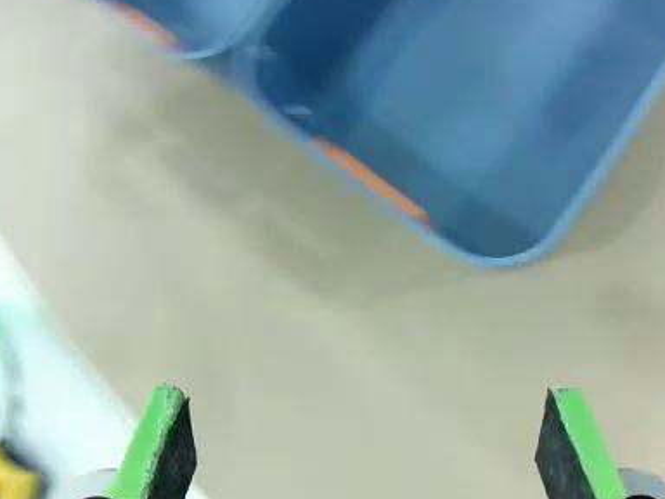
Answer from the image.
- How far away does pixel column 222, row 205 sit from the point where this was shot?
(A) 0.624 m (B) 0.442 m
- B
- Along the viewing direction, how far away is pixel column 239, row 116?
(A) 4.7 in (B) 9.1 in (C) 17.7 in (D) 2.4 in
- C
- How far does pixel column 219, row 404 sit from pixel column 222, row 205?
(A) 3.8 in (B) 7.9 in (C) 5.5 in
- C
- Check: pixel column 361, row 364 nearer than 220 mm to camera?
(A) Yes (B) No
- B
